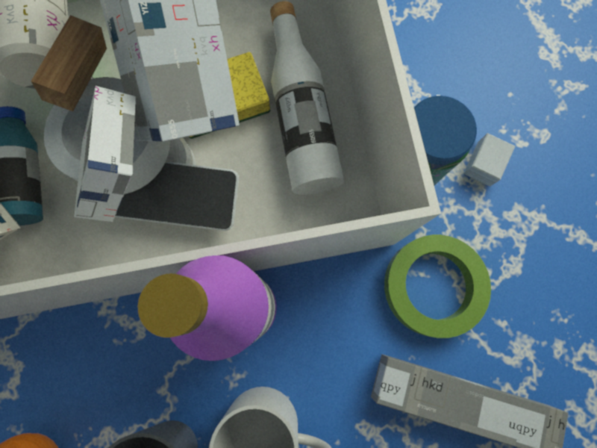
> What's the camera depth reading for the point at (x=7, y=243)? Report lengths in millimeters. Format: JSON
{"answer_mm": 512}
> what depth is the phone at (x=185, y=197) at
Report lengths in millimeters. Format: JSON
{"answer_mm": 481}
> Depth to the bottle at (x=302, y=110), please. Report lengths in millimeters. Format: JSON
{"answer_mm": 483}
